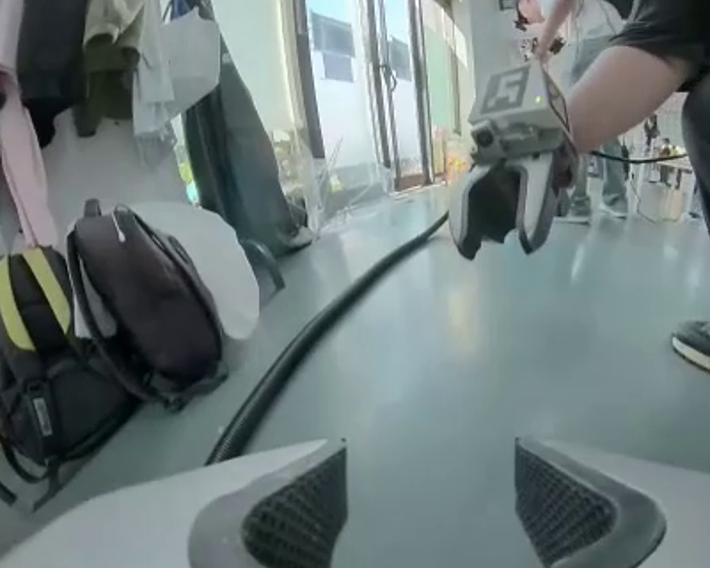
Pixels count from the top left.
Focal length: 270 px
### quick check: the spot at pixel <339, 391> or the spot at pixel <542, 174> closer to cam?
The spot at pixel <542, 174>

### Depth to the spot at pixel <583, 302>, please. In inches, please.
19.9 inches

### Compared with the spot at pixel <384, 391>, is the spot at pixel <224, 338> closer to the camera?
No

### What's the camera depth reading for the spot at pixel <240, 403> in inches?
19.4 inches

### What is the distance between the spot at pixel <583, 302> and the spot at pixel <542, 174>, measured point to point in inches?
20.7 inches

